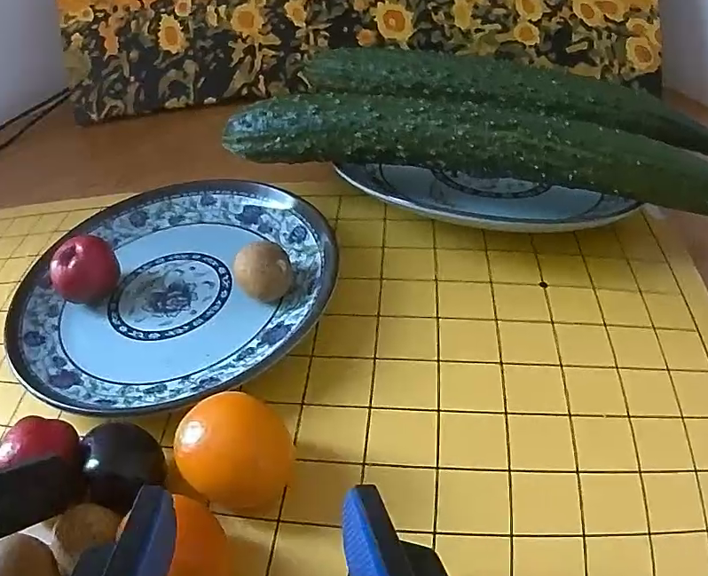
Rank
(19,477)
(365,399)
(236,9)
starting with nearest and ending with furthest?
(19,477) < (365,399) < (236,9)

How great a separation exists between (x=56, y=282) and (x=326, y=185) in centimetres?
15.0

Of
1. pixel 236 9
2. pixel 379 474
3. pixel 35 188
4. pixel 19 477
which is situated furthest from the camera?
pixel 236 9

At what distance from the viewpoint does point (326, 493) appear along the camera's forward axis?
159 millimetres

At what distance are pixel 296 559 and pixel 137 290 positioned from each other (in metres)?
0.143

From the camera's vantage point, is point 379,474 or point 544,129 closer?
point 379,474

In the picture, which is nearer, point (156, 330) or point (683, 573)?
point (683, 573)

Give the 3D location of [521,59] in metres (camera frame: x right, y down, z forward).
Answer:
(0.132, -0.175, 0.378)

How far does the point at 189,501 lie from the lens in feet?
0.432

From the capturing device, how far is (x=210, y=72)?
398 millimetres

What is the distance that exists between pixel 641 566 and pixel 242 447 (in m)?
0.127

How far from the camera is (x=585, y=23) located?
0.361 metres

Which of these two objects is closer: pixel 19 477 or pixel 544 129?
pixel 19 477

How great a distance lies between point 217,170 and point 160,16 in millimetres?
172

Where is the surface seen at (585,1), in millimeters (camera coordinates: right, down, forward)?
(186, -224, 355)

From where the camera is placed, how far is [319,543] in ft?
0.481

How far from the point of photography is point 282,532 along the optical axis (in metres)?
0.150

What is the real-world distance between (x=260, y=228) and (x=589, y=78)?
0.209 metres

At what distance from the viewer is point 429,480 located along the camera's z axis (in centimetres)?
16.2

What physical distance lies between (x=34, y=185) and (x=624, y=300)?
0.385 meters

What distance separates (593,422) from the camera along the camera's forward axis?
174 mm

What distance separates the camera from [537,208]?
254 mm

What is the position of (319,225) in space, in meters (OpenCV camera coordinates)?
(-0.014, -0.027, 0.235)
